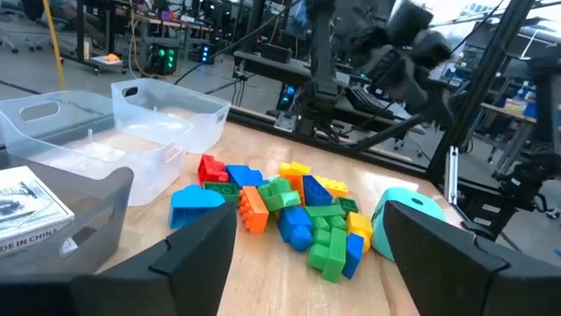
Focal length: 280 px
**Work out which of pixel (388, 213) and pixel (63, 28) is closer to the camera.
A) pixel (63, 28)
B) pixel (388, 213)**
B

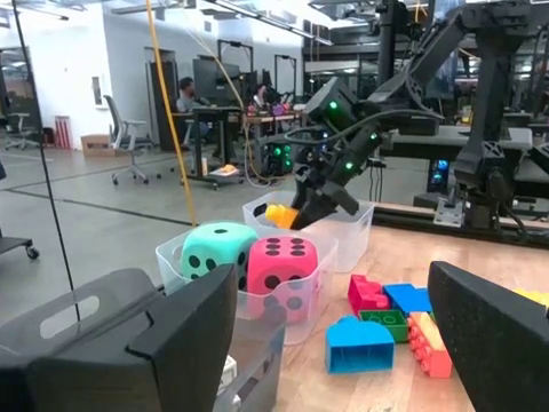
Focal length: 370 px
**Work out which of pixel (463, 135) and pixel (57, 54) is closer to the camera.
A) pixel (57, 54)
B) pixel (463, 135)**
B

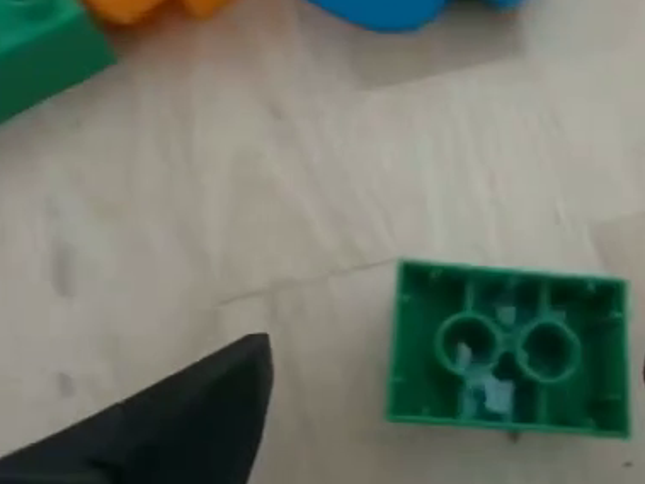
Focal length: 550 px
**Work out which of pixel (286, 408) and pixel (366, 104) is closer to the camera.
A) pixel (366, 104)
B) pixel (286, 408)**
B

